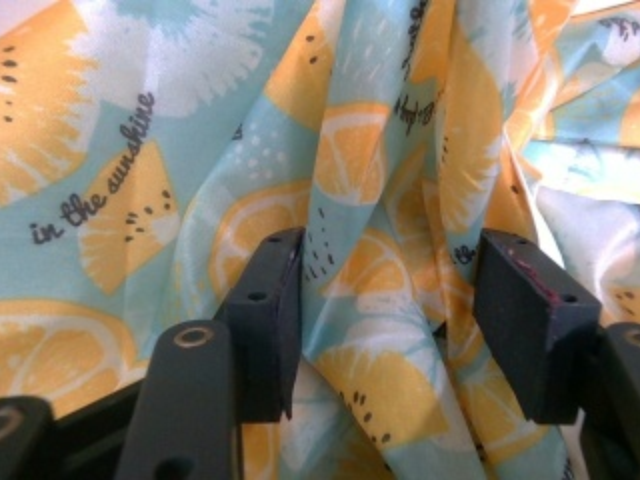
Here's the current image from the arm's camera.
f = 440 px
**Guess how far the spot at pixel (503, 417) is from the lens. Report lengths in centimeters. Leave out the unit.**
8.9

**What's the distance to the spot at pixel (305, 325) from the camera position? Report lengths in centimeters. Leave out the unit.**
9.5

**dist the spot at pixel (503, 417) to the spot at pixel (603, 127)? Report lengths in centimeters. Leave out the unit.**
9.0

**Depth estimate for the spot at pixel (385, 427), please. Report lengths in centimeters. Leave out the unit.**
8.5

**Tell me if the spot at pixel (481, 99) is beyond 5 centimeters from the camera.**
Yes.

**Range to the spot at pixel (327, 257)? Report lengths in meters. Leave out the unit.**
0.092

